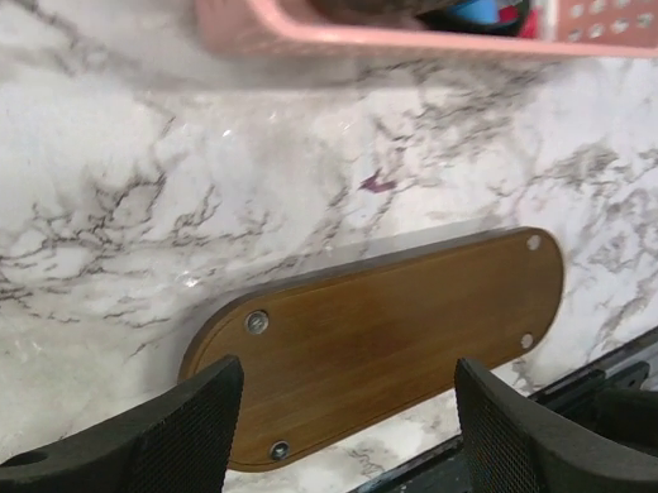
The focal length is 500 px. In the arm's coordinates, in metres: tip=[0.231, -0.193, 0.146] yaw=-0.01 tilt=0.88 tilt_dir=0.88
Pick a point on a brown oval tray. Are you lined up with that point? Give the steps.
Brown oval tray: at (358, 341)
Spot straight below the gripper: (197, 294)
Error right in the picture ≈ 0.083 m
Error up in the picture ≈ -0.035 m
Picture right, in the arm's axes = (cos(yaw), sin(yaw)) = (cos(-0.01), sin(-0.01)) = (1.000, -0.010)
Picture up, in the arm's axes = (-sin(yaw), cos(yaw)) = (0.010, 1.000)
Move = error right × picture right + error up × picture up = 0.083 × (1.000, -0.010) + (-0.035) × (0.010, 1.000) = (0.083, -0.036) m
Target = tip + move = (0.231, -0.193) + (0.083, -0.036) = (0.314, -0.229) m
Distance to move = √(0.083² + (-0.036)²) = 0.090 m
Lined up (within 0.02 m)? 0.090 ≥ 0.02, so no
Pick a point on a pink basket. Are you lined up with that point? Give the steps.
Pink basket: at (280, 25)
Spot straight below the gripper: (197, 294)
Error right in the picture ≈ 0.006 m
Error up in the picture ≈ 0.105 m
Picture right, in the arm's axes = (cos(yaw), sin(yaw)) = (cos(-0.01), sin(-0.01)) = (1.000, -0.010)
Picture up, in the arm's axes = (-sin(yaw), cos(yaw)) = (0.010, 1.000)
Move = error right × picture right + error up × picture up = 0.006 × (1.000, -0.010) + 0.105 × (0.010, 1.000) = (0.007, 0.105) m
Target = tip + move = (0.231, -0.193) + (0.007, 0.105) = (0.238, -0.088) m
Distance to move = √(0.007² + 0.105²) = 0.105 m
Lined up (within 0.02 m)? 0.105 ≥ 0.02, so no
